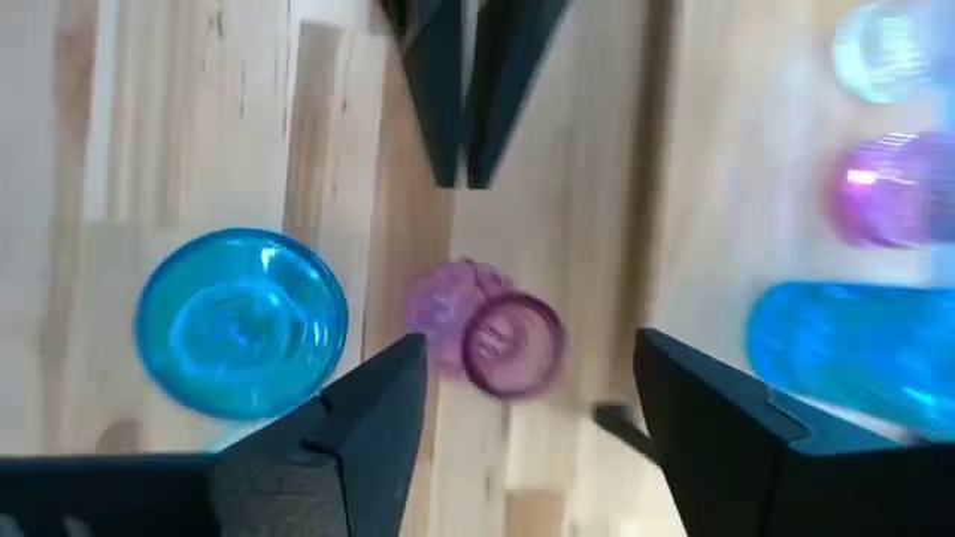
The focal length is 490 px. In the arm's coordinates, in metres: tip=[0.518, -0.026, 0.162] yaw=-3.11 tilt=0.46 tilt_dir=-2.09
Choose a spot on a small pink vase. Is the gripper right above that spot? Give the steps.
Small pink vase: at (496, 336)
Where the gripper would land: (479, 330)
Offset right in the image ~ 0.005 m
Offset up in the image ~ -0.002 m
Image right, in the arm's axes = (cos(yaw), sin(yaw)) = (cos(-3.11), sin(-3.11)) = (-1.000, -0.032)
Image up, in the arm's axes = (-sin(yaw), cos(yaw)) = (0.032, -1.000)
Move = offset right * image right + offset up * image up = 0.005 * (-1.000, -0.032) + (-0.002) * (0.032, -1.000) = (-0.005, 0.002) m
New position = tip + move = (0.518, -0.026) + (-0.005, 0.002) = (0.513, -0.024) m
Length of the move = sqrt((-0.005)**2 + 0.002**2) = 0.005 m
Lined up (within 0.02 m)? 0.005 < 0.02, so yes
